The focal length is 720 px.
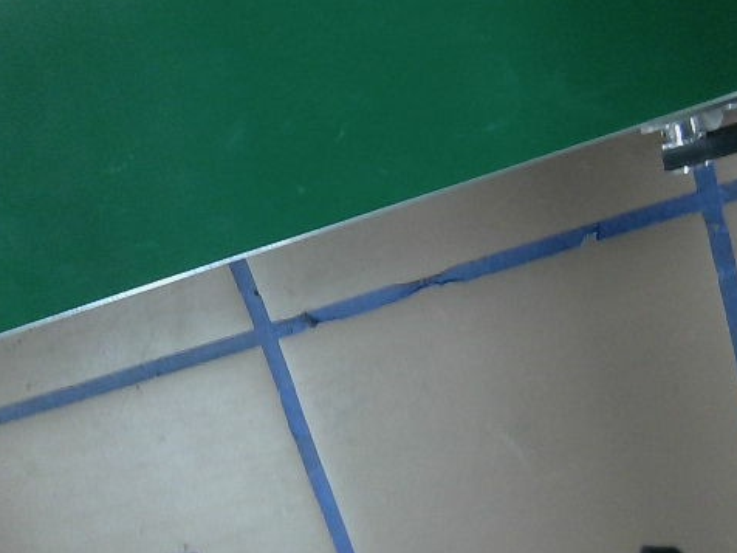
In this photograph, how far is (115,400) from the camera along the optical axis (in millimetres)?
415

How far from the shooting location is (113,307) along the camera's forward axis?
404mm

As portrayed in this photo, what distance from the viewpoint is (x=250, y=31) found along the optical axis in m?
0.296

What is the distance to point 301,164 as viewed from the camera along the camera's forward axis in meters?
0.304

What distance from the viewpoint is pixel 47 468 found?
0.428m

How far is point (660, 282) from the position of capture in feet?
1.221

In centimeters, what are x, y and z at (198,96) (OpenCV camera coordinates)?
(-7.1, -7.5, 30.3)

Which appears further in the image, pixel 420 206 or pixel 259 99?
pixel 420 206

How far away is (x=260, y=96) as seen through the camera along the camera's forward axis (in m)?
0.301

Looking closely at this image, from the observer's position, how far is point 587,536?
15.89 inches

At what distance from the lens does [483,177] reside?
298mm

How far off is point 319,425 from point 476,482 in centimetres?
9.5

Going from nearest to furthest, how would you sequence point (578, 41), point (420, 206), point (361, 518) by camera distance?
point (578, 41)
point (420, 206)
point (361, 518)

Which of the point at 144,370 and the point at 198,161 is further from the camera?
the point at 144,370

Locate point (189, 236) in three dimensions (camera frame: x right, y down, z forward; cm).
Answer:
(-7.8, -1.8, 31.3)

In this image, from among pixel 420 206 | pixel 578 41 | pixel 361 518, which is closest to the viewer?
pixel 578 41

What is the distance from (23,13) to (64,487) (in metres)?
0.273

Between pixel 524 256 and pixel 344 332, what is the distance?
10.5 cm

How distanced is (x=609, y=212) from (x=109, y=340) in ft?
0.927

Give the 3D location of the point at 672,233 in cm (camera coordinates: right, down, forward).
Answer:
(15.5, -2.2, 36.7)

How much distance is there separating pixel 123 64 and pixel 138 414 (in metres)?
0.205

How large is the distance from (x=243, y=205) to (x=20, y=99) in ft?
0.348
